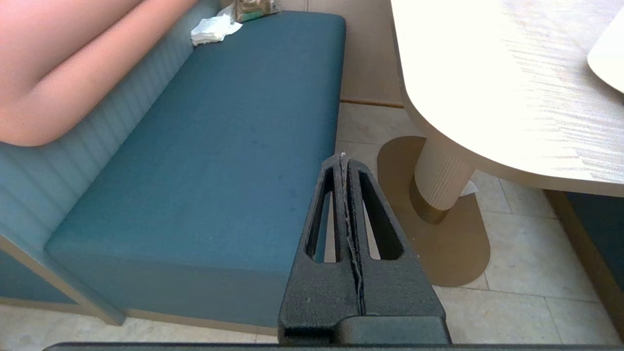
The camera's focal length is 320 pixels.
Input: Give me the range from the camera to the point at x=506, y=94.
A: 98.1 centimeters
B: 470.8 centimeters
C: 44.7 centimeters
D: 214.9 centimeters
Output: C
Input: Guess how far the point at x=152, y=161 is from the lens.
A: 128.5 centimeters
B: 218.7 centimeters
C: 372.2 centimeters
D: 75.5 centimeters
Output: D
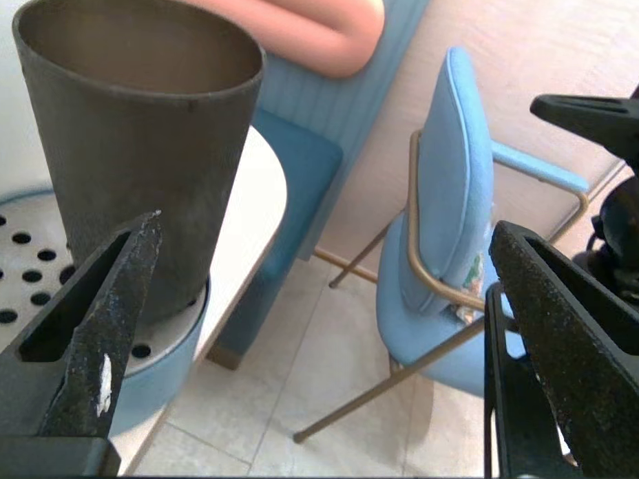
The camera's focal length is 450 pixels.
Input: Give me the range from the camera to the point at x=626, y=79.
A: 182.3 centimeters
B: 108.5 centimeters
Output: B
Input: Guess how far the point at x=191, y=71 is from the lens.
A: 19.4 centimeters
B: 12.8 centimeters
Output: A
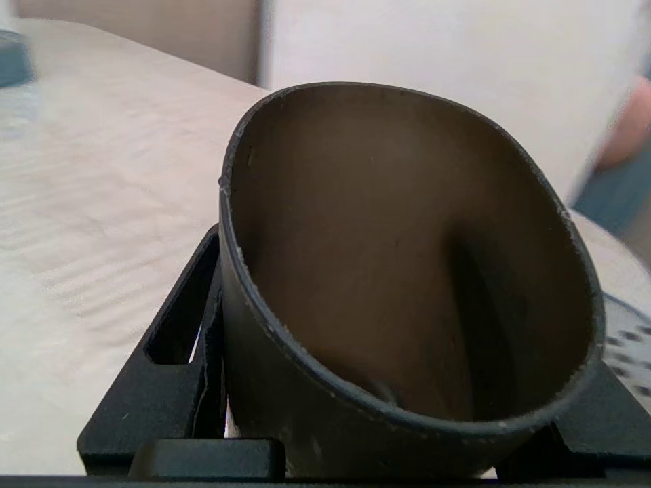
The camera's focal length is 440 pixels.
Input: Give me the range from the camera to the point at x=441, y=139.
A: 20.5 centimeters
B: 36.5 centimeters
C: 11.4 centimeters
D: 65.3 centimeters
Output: C
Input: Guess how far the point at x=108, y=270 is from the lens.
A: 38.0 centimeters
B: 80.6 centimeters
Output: A
